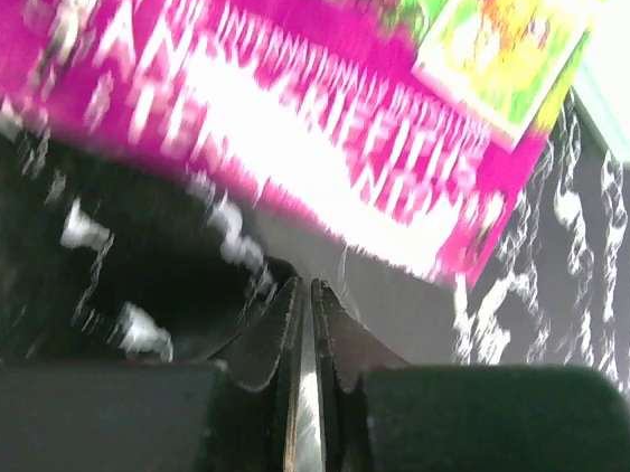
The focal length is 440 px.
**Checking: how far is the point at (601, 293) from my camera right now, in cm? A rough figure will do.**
31

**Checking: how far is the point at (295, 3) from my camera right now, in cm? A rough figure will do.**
9

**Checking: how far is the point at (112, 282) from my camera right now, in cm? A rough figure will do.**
12

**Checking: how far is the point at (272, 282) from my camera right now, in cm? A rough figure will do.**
15

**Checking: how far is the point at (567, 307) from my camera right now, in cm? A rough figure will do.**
28

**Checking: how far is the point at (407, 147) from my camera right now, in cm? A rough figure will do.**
11

